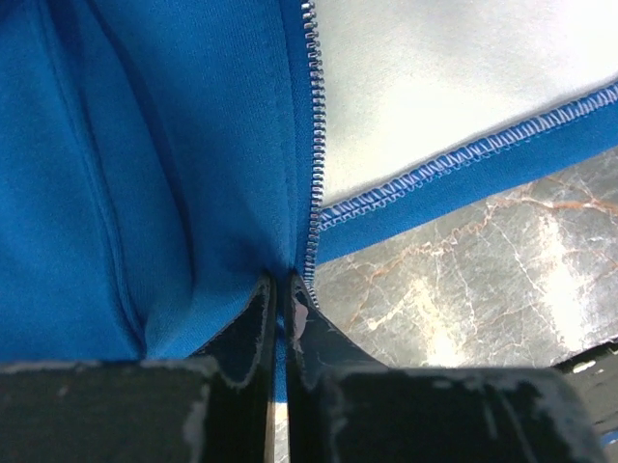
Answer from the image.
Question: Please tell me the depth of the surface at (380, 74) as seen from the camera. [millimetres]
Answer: 129 mm or so.

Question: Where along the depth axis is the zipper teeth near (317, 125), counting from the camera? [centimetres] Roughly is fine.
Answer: The zipper teeth near (317, 125) sits about 13 cm away.

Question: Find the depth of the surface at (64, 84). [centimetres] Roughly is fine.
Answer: 11 cm from the camera.

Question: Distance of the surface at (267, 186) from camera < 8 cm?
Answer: No

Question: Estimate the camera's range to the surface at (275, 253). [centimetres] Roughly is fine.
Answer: About 14 cm.

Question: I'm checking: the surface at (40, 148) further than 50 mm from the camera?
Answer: Yes

